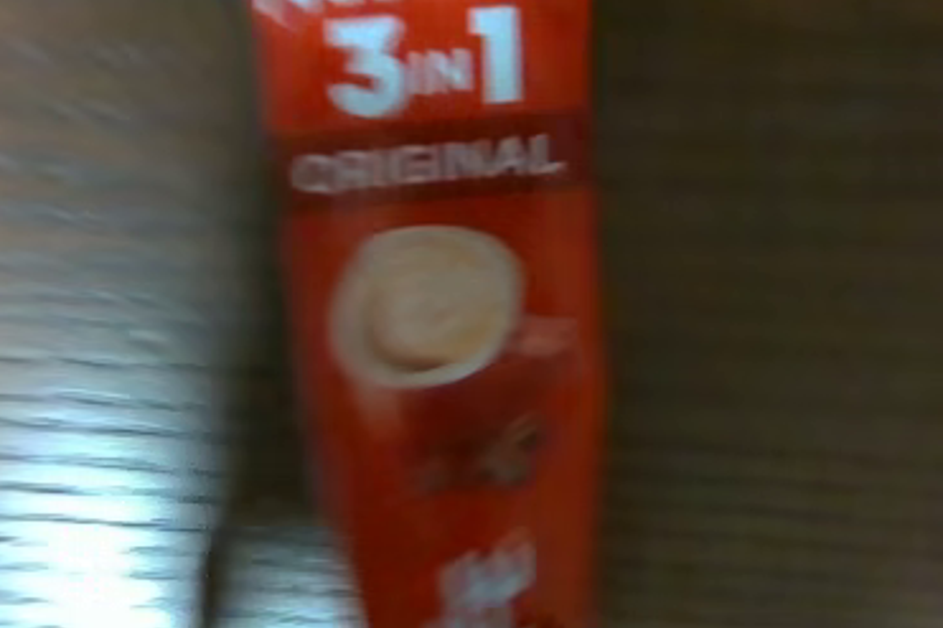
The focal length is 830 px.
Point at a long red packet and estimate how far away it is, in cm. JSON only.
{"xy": [420, 47], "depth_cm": 7.4}
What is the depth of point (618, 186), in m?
0.087
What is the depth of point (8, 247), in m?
0.089
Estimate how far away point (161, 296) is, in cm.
9.0
